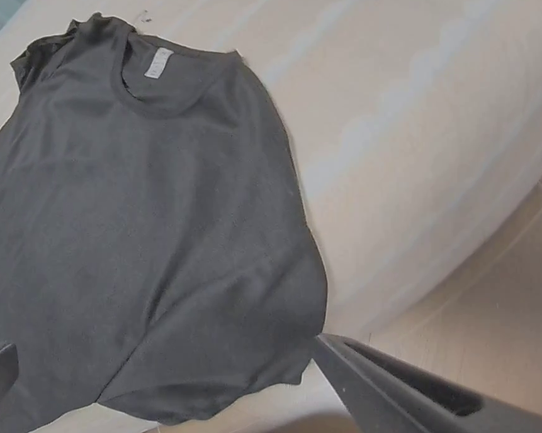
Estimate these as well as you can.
whether the surface at [147, 347] is farther from the viewer than the surface at [345, 343]
yes
Camera distance of the surface at [64, 333]?
around 19.2 cm
Depth estimate for the surface at [161, 391], please.
around 19.7 cm
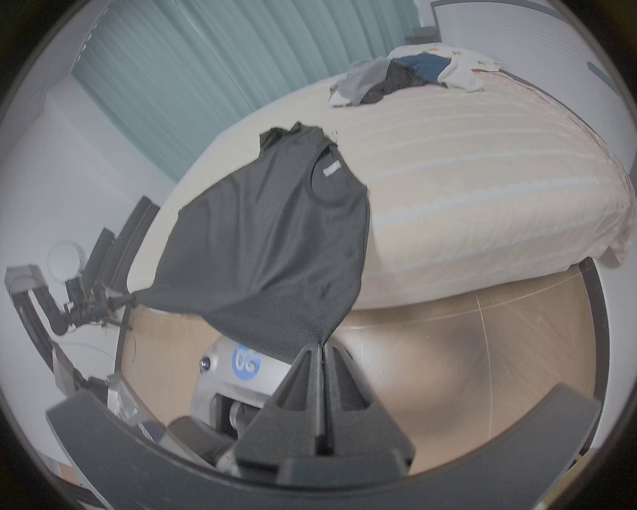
Camera distance of the surface at [226, 235]?
around 31.9 cm
Depth estimate for the surface at [370, 293], please.
around 27.8 cm
